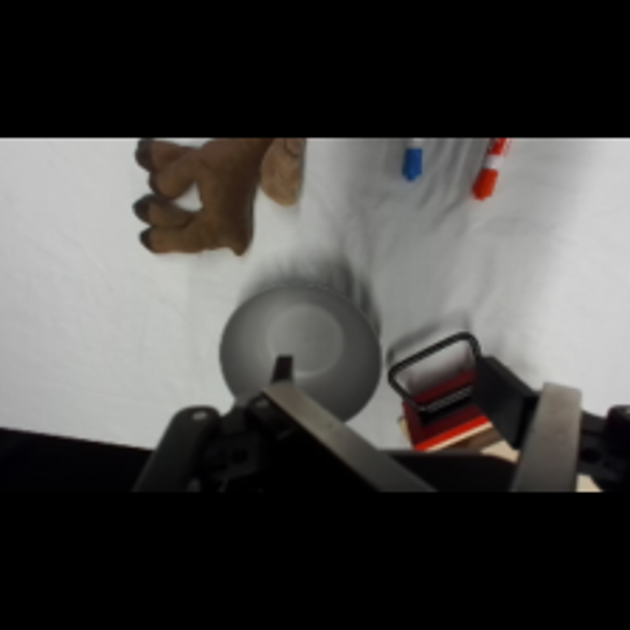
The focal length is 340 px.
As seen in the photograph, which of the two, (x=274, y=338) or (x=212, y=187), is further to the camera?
(x=274, y=338)

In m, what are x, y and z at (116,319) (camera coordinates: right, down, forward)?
(-0.252, 0.000, 0.429)

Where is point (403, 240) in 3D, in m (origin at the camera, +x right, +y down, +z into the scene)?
(0.096, -0.087, 0.373)

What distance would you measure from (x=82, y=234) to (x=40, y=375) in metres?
0.215

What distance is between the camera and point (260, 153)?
1.028ft

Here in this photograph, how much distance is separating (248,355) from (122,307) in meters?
0.172

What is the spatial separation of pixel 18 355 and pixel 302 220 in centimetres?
42.4

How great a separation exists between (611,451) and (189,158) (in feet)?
1.168

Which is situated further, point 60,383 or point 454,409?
point 60,383

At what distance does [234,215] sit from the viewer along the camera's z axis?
34.3 cm

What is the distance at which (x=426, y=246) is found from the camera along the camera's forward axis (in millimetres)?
373

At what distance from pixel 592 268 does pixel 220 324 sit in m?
0.424

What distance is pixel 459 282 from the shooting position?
1.256 feet

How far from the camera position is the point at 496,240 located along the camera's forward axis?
366 millimetres

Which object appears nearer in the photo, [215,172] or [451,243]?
[215,172]

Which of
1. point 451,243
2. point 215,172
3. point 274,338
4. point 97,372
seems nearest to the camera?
point 215,172

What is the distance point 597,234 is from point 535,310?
3.79 inches

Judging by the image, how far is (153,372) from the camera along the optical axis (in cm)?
44.9

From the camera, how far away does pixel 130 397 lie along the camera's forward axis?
18.28 inches

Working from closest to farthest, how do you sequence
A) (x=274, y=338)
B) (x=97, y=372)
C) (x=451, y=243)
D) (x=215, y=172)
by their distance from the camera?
(x=215, y=172)
(x=451, y=243)
(x=274, y=338)
(x=97, y=372)

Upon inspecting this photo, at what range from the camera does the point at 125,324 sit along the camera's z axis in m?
0.431

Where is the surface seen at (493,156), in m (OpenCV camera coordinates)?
(0.172, -0.159, 0.330)

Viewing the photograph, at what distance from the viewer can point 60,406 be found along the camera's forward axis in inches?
18.80
